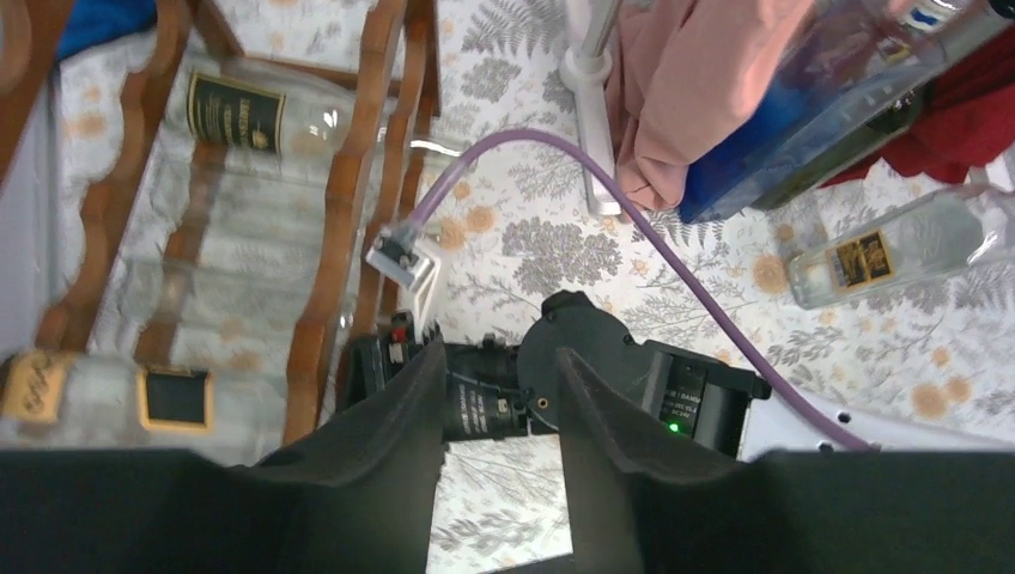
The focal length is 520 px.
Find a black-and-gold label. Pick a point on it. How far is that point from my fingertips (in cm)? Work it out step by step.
Where the fingertips would meet: pixel (502, 357), depth ≈ 14.9 cm
Black-and-gold label: pixel (234, 110), depth ≈ 47.1 cm
Ahead = object depth - fingertip depth = 47.1 - 14.9 = 32.2 cm
Right of the fingertips ≈ -25.3 cm
Down from the fingertips ≈ -18.7 cm
Straight-line distance = sqrt(ahead^2 + right^2 + down^2) = sqrt(32.2^2 + (-25.3)^2 + (-18.7)^2) = 45.0 cm
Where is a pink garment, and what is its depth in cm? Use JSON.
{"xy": [699, 47], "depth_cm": 36.1}
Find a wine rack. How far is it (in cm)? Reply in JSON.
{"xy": [311, 370], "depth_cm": 25.9}
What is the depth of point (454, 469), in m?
0.50
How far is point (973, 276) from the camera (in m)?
0.61
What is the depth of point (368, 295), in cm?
38.1
